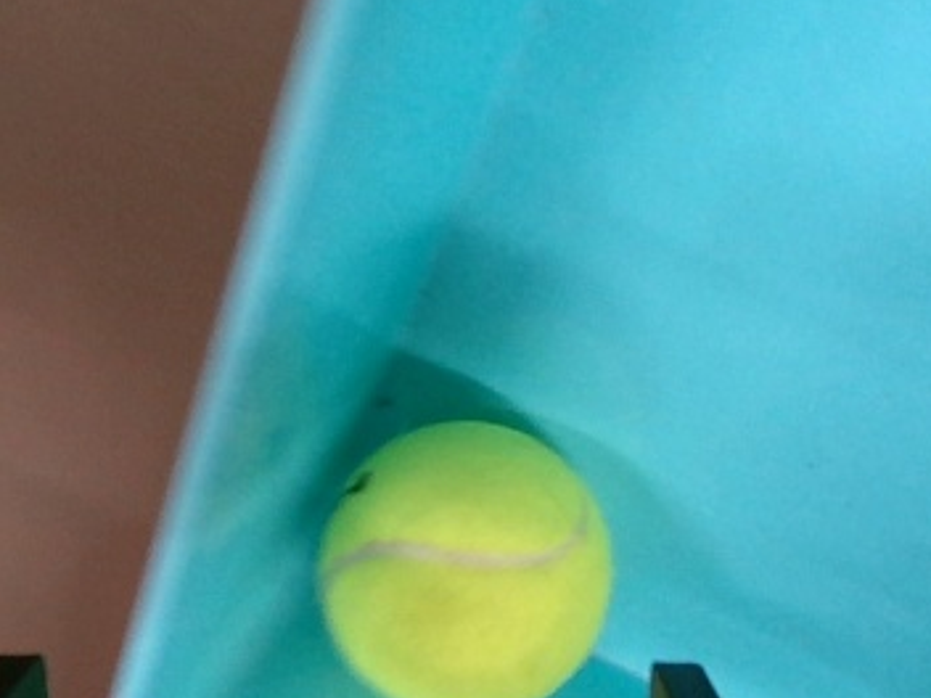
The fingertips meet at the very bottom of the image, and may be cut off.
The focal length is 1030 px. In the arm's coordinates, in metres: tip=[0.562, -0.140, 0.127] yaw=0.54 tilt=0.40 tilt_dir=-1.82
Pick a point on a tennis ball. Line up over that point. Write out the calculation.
Tennis ball: pixel (466, 545)
Spot straight below the gripper: (511, 361)
Gap right in the picture: about 0.001 m
Gap up in the picture: about -0.022 m
Picture right, in the arm's axes = (cos(yaw), sin(yaw)) = (cos(0.54), sin(0.54)) = (0.858, 0.514)
Picture up, in the arm's axes = (-sin(yaw), cos(yaw)) = (-0.514, 0.858)
Move = gap right * picture right + gap up * picture up = 0.001 * (0.858, 0.514) + (-0.022) * (-0.514, 0.858) = (0.012, -0.018) m
New position = tip + move = (0.562, -0.140) + (0.012, -0.018) = (0.574, -0.158) m
Length of the move = sqrt(0.012^2 + (-0.018)^2) = 0.022 m
Already lined up (within 0.02 m)? 0.022 >= 0.02, so no
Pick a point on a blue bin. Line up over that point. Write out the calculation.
Blue bin: pixel (773, 122)
Spot straight below the gripper: (511, 361)
Gap right in the picture: about 0.059 m
Gap up in the picture: about 0.067 m
Picture right, in the arm's axes = (cos(yaw), sin(yaw)) = (cos(0.54), sin(0.54)) = (0.858, 0.514)
Picture up, in the arm's axes = (-sin(yaw), cos(yaw)) = (-0.514, 0.858)
Move = gap right * picture right + gap up * picture up = 0.059 * (0.858, 0.514) + 0.067 * (-0.514, 0.858) = (0.016, 0.088) m
New position = tip + move = (0.562, -0.140) + (0.016, 0.088) = (0.578, -0.052) m
Length of the move = sqrt(0.016^2 + 0.088^2) = 0.089 m
Already lined up (within 0.02 m)? 0.089 >= 0.02, so no
